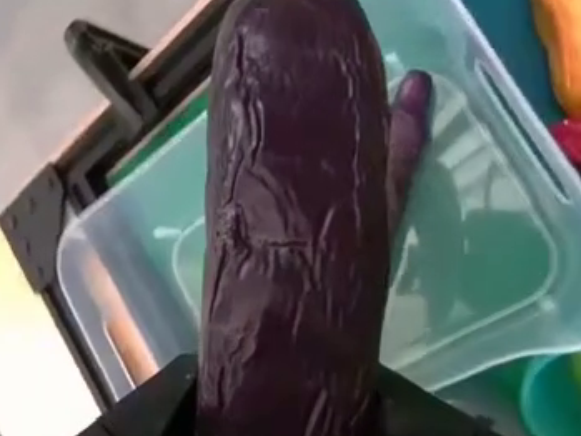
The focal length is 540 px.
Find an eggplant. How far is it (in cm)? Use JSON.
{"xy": [292, 232], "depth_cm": 7.5}
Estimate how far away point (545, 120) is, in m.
0.23
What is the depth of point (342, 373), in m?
0.08
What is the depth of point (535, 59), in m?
0.23
